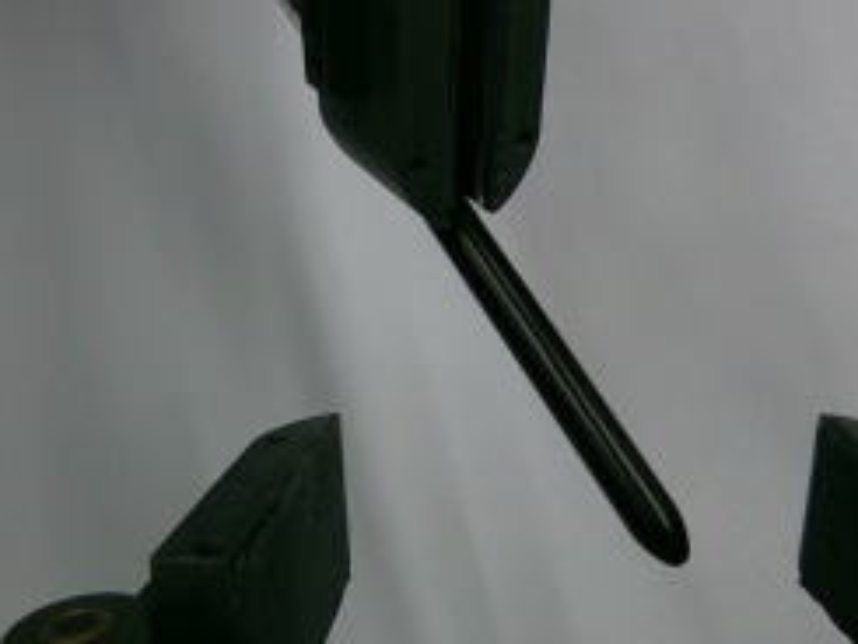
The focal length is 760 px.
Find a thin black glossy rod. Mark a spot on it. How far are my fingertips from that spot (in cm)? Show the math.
Where the fingertips would meet: pixel (569, 478), depth: about 11.2 cm
Thin black glossy rod: pixel (600, 442), depth: about 10.6 cm
Ahead = object depth - fingertip depth = 10.6 - 11.2 = -0.6 cm
Right of the fingertips: about 0.4 cm
Down from the fingertips: about -0.5 cm
Total distance = sqrt(ahead^2 + right^2 + down^2) = sqrt((-0.6)^2 + 0.4^2 + (-0.5)^2) = 0.9 cm
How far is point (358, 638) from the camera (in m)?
0.17
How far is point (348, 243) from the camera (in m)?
0.20
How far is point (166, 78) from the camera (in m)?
0.19
